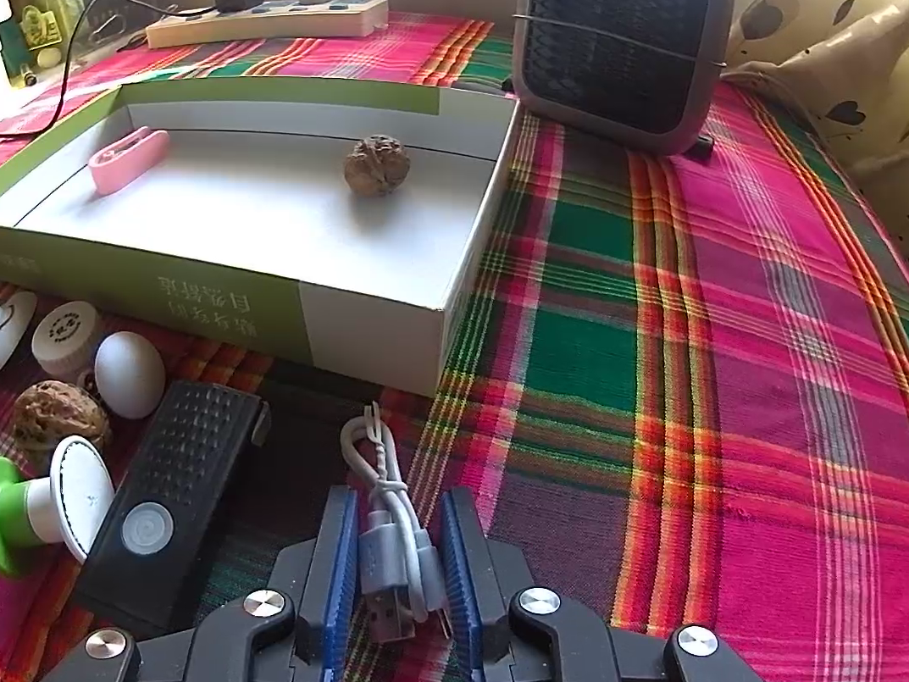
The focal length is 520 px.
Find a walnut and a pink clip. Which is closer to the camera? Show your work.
Walnut: at (378, 163), depth ~ 19.7 cm
Pink clip: at (129, 161), depth ~ 22.6 cm
Comparison: 19.7 < 22.6
Closer: walnut
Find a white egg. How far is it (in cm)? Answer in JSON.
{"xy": [129, 372], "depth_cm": 13.2}
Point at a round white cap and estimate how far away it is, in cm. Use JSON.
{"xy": [63, 336], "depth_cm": 14.4}
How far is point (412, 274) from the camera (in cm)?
18.2
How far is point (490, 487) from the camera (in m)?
0.133
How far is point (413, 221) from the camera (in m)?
0.201
